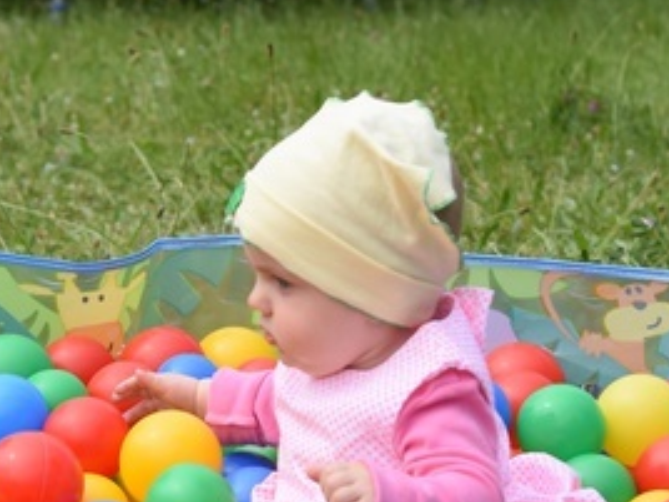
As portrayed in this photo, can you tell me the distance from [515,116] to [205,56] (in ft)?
3.07

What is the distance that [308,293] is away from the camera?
2167 mm

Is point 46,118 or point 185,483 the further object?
point 46,118

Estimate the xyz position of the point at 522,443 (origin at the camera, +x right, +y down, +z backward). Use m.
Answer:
(0.25, 0.26, -2.66)

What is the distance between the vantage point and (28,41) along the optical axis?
5.24 m

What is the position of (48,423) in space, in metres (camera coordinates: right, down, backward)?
(-0.38, 0.23, -2.62)

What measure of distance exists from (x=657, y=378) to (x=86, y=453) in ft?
2.59

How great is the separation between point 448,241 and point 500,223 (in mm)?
1426

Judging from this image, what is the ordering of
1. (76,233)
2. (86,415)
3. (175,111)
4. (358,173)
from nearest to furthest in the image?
(358,173), (86,415), (76,233), (175,111)

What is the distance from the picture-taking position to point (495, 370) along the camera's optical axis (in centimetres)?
280

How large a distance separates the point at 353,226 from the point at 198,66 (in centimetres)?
266

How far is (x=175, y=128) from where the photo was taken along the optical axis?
163 inches

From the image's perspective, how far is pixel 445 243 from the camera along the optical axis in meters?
2.12

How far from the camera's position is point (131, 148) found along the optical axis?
4.00 m

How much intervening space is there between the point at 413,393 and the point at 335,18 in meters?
3.66

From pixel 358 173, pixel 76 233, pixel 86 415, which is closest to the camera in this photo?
pixel 358 173

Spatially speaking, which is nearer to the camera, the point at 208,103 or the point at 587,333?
the point at 587,333

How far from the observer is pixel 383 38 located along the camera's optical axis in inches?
201

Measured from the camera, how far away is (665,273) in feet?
9.00

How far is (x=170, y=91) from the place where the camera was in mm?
4460

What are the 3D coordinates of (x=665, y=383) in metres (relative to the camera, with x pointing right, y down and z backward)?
(0.45, 0.18, -2.70)

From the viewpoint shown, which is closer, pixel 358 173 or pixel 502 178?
pixel 358 173

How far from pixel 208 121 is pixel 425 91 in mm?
538
